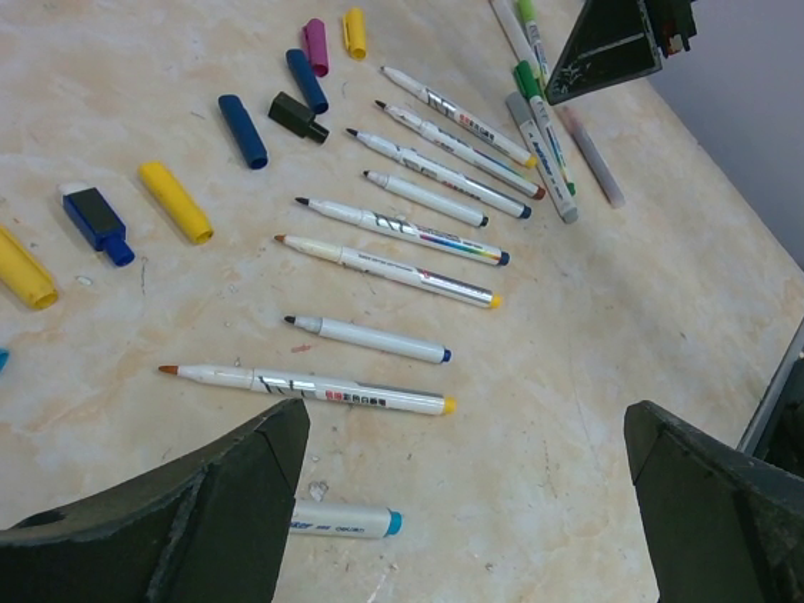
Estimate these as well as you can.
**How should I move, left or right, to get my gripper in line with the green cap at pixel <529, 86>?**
Right, no doubt.

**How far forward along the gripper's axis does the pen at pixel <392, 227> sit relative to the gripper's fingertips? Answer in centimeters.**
I'd say 17.4 centimeters.

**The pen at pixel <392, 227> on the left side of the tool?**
Yep.

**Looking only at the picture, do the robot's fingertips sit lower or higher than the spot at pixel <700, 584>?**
In the picture, the robot's fingertips appear higher than the spot at pixel <700, 584>.

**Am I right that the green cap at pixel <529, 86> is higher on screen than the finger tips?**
Yep.

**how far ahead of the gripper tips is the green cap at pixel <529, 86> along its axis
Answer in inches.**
I'd say 15.4 inches.

